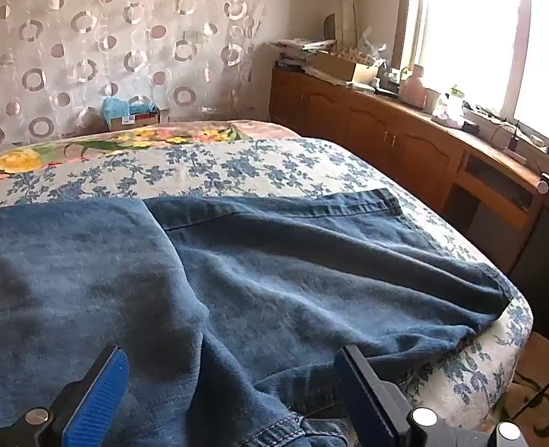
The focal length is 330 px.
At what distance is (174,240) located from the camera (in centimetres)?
25.0

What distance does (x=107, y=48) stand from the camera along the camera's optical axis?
1560 mm

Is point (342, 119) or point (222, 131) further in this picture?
point (342, 119)

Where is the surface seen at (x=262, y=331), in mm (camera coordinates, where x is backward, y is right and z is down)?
(-202, -7, 69)

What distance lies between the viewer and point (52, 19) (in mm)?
1259

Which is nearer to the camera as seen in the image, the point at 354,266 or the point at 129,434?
the point at 129,434

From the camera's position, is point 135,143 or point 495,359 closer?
point 495,359

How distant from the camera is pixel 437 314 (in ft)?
0.817

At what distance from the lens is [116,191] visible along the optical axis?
0.345 meters

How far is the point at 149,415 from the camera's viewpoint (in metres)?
0.122

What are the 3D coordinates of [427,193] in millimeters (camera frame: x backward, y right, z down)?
(-1393, 712, -154)

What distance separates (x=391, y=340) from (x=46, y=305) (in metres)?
0.223

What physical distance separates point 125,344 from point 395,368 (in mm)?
164

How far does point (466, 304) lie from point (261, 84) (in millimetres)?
2221

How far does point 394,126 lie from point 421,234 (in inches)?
50.46

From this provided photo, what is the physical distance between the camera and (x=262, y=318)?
0.210 m

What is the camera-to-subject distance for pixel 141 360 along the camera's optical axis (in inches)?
5.68

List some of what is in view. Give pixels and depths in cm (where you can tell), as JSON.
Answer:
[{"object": "bed", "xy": [497, 363], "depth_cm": 21.8}, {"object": "bright window", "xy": [518, 25]}]
